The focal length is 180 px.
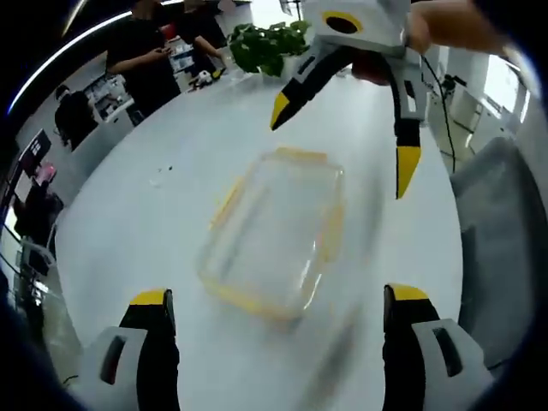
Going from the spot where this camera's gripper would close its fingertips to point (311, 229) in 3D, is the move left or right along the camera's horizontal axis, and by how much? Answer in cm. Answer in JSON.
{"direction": "right", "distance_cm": 4.5}

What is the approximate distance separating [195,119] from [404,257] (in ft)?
2.070

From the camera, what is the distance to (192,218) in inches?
10.50

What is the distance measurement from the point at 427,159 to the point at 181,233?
0.501 meters

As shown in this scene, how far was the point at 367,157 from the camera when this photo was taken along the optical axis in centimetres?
30.3

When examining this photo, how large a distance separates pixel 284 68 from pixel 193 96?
0.455 metres

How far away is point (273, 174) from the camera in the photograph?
300 mm

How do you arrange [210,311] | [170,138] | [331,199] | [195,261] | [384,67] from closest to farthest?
[384,67] < [210,311] < [195,261] < [331,199] < [170,138]

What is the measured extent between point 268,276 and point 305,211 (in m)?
0.102

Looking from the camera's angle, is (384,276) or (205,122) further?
(205,122)

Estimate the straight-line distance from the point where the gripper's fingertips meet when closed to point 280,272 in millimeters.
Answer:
86

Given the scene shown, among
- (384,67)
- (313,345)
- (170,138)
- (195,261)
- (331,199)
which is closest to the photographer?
(384,67)

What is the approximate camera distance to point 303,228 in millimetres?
236

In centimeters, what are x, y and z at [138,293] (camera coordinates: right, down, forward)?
(-22.0, 13.6, 19.6)

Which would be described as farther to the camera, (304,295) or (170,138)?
(170,138)

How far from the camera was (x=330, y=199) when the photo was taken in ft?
0.848

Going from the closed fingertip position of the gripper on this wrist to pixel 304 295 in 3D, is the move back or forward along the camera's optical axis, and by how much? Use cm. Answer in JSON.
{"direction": "forward", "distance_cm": 6.2}

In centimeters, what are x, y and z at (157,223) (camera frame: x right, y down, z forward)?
(-21.2, 3.1, 26.9)

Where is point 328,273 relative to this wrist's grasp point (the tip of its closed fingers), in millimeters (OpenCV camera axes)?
(61, 28, 73)

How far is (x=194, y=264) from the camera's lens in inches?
8.75

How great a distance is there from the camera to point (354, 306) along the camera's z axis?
170mm

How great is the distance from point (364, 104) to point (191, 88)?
0.929m

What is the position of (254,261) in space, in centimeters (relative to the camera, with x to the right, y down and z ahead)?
(-2.9, 6.8, 21.7)

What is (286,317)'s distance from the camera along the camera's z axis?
6.84 inches

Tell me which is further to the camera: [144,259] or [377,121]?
[377,121]

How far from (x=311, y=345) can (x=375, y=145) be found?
362mm

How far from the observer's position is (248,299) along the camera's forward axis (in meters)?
0.190
